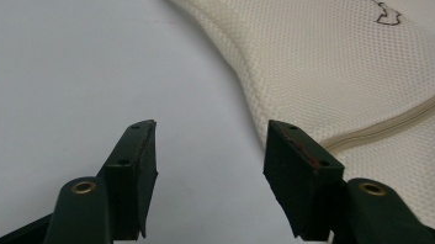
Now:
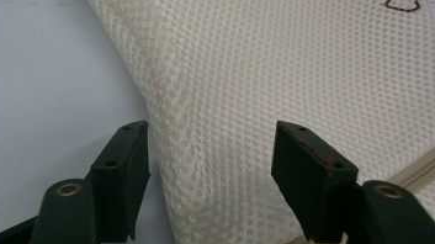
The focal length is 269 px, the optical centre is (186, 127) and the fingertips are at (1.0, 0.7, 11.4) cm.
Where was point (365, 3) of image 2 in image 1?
[362, 22]
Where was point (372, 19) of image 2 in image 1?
[369, 31]
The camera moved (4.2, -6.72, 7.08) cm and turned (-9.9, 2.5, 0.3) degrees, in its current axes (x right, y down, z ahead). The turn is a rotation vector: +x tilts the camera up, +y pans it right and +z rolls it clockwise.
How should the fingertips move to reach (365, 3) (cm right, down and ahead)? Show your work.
Match in image 1: (362, 22)
Lens distortion: small
With the camera's turn undone = (362, 22) rotated by (9.9, -2.5, -0.3) degrees = (359, -33)
Disparity in y = -33 − 3 = -36 px
Pixels from centre = -33 − 127 = -160 px
Depth = (focal length × move down − pixels from centre × move ahead) / disparity = (269 × (-6.72) − (-160) × 7.08) / (-36) = (-1807.68 − (-1132.8)) / (-36) = -674.88 / (-36) = 18.7 cm
Right of the camera ≈ 12.7 cm
Down from the camera ≈ -8.7 cm
Offset = (right, down, depth) − fingertips = (12.7, -8.7, 18.7) − (1.0, 0.7, 11.4) = (11.7, -9.4, 7.3) cm
Would the fingertips close on that exact spot? no
